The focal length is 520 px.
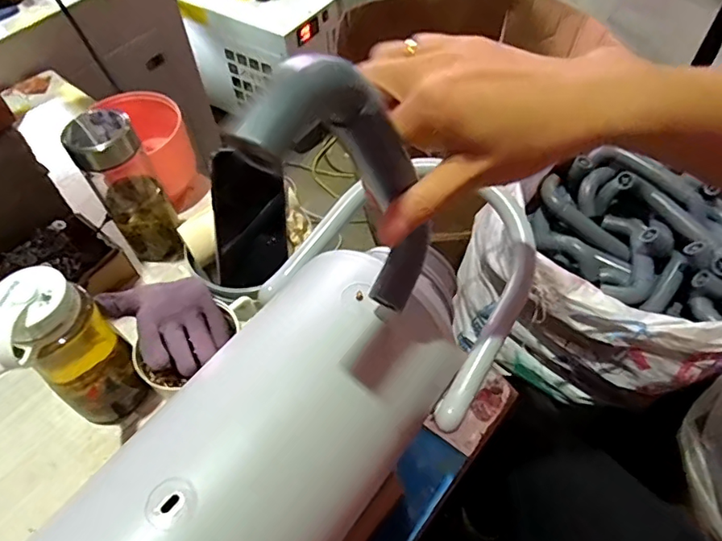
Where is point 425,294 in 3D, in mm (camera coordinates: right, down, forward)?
(49, 18, 391)

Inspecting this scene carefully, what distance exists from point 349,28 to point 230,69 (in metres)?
0.564

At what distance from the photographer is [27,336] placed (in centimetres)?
44.2

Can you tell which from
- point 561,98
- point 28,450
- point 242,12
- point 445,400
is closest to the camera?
point 561,98

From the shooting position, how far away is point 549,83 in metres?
0.255

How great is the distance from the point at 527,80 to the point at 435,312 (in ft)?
0.591

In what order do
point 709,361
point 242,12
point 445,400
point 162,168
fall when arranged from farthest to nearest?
point 242,12, point 162,168, point 709,361, point 445,400

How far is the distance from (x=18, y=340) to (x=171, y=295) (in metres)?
0.147

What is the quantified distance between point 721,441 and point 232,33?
154.5 centimetres

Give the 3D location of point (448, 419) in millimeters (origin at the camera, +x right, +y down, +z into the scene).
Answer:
(67, 114, 397)

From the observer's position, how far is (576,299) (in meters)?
0.666

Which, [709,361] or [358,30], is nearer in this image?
[709,361]

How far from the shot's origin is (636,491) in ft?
1.981

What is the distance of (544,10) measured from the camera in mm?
1301

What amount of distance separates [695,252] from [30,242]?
83.1cm

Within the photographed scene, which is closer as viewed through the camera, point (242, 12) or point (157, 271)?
point (157, 271)

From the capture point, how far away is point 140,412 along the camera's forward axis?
1.879 feet

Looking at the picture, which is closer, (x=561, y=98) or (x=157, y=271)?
(x=561, y=98)

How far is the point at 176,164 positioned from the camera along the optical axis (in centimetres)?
77.2

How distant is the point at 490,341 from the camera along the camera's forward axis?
16.14 inches

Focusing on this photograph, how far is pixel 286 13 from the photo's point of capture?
5.214ft

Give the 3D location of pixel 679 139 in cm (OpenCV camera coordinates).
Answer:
(17.0, -7.0, 27.8)

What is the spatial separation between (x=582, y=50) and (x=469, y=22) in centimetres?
29.0
